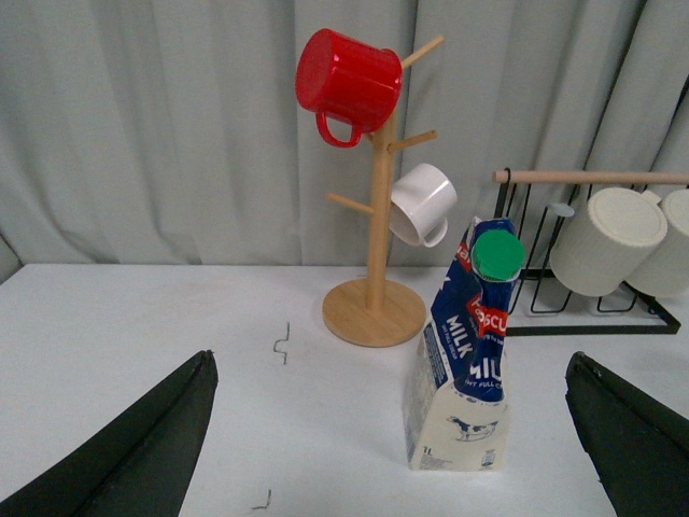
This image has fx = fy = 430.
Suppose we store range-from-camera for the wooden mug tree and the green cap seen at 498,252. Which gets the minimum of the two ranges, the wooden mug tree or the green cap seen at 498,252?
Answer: The green cap.
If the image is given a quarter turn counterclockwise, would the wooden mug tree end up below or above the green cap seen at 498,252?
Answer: Below.
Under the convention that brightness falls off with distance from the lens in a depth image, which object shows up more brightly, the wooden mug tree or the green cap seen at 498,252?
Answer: The green cap.
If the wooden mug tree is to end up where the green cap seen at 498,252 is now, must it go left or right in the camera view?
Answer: Right.
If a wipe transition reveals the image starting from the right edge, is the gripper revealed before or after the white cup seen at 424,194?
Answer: After.
